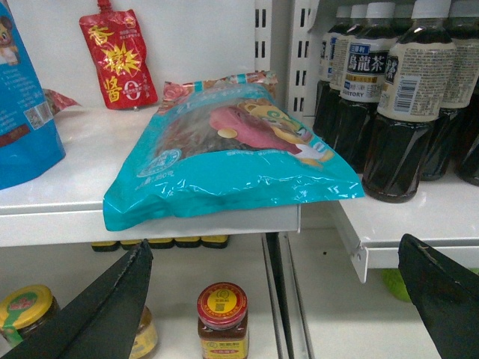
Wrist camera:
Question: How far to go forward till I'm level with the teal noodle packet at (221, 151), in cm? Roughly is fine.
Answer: Close to 17 cm.

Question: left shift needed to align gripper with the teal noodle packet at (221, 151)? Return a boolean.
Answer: true

